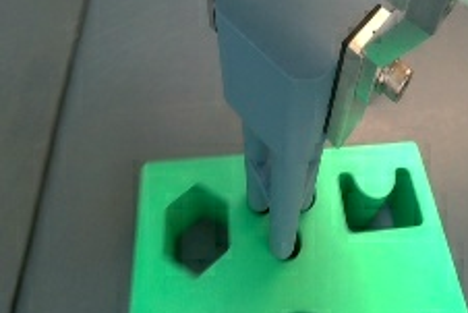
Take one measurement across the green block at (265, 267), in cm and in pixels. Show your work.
True size: about 22.5 cm
Edges: (135, 267), (452, 267)
Size in the image = 452 - 135 = 317 px
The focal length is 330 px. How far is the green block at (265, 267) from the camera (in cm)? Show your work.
Depth = focal length * true size / size in the image = 330 * 22.5 / 317 = 23.4 cm
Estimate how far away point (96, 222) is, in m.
0.286
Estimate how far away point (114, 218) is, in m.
0.288
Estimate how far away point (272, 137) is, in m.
0.147
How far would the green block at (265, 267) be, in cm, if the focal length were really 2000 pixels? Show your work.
Depth = focal length * true size / size in the image = 2000 * 22.5 / 317 = 142.0 cm
